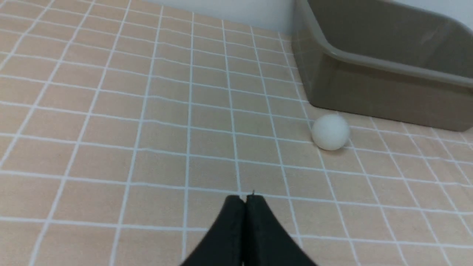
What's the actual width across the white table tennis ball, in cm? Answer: 3.9 centimeters or so.
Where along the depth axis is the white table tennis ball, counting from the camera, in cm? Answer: Somewhere near 34.9 centimeters.
